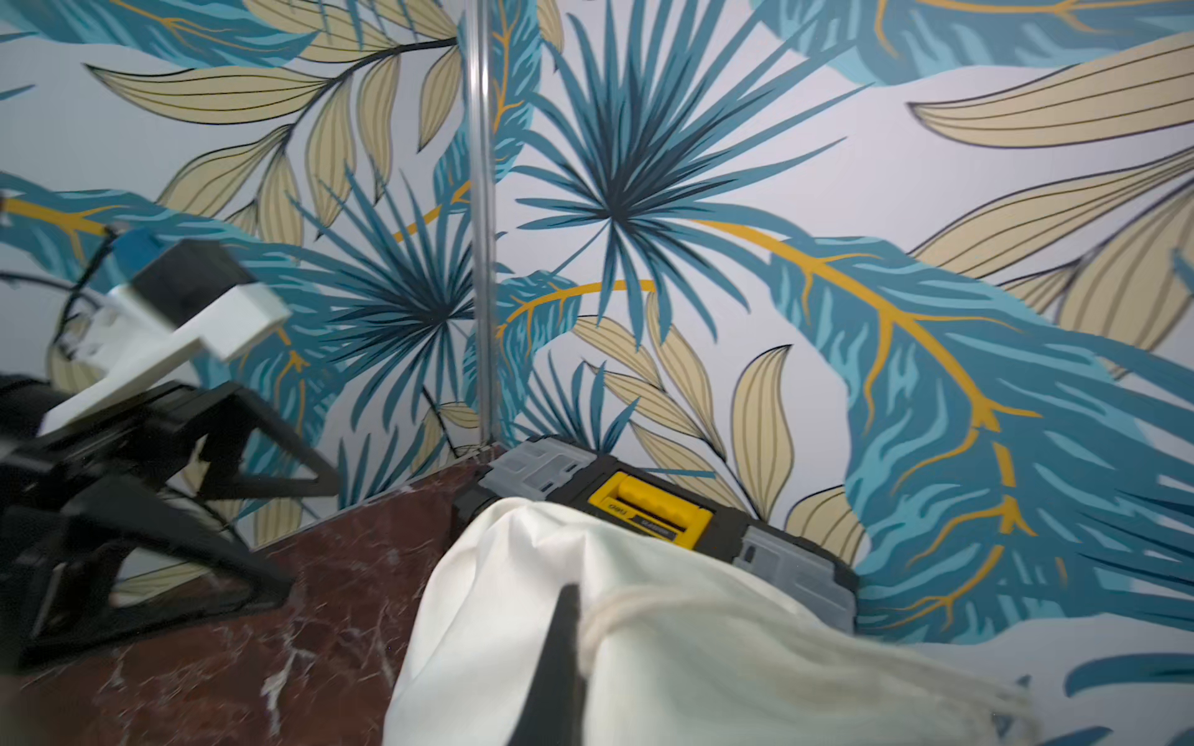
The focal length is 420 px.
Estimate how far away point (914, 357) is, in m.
0.424
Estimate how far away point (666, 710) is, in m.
0.066
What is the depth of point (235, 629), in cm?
49.9
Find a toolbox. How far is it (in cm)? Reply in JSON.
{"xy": [549, 470], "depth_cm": 50.9}
